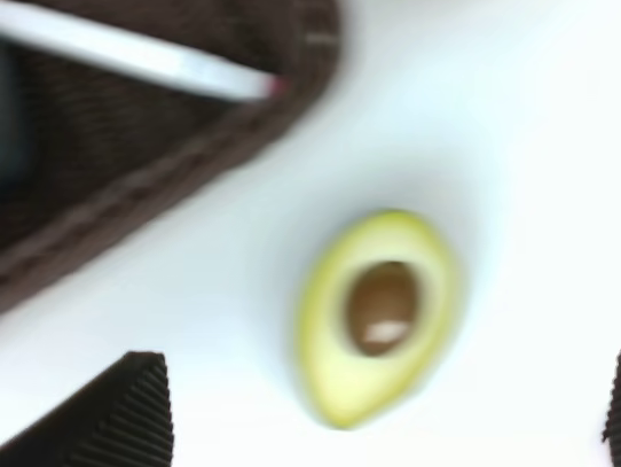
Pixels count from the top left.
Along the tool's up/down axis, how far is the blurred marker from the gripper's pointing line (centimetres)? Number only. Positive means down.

-1.9

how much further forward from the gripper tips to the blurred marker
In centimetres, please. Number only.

19.3

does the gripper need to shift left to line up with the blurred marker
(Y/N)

Y.

